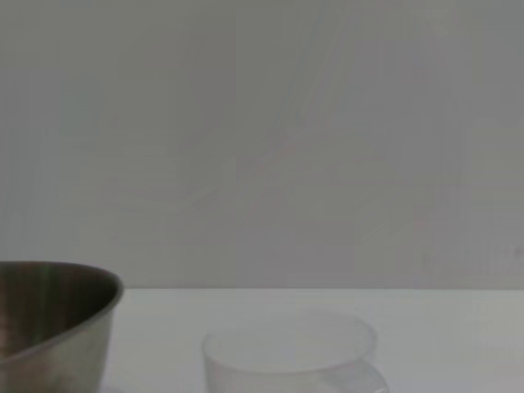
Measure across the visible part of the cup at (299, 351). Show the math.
Actual size ≈ 12.9 cm
Edges: (203, 351), (372, 351)
Size in pixels = 372 - 203 = 169 px
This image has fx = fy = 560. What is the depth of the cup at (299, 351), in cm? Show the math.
Distance from the camera = focal length * actual size / size in pixels = 560 * 12.9 / 169 = 42.7 cm
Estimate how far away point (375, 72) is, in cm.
53.3
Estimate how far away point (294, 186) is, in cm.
55.8
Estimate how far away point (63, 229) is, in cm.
58.5
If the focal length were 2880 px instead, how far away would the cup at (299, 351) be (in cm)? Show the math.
Distance from the camera = focal length * actual size / size in pixels = 2880 * 12.9 / 169 = 219.8 cm
